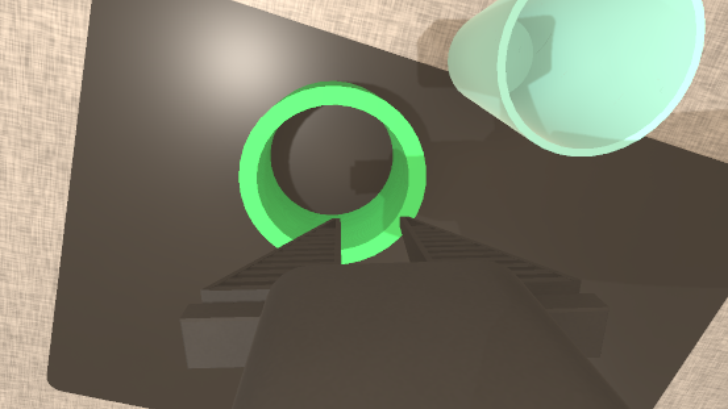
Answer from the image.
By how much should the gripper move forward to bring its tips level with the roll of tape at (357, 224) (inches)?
Approx. 3 inches.
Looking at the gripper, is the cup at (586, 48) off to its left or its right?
I'd say right.
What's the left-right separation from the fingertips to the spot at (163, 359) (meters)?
Estimate: 0.14 meters left.
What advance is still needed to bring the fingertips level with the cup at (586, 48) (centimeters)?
About 6 centimeters.
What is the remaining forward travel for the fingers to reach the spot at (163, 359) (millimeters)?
Around 100 millimeters forward.
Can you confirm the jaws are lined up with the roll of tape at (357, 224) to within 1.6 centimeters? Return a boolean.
false
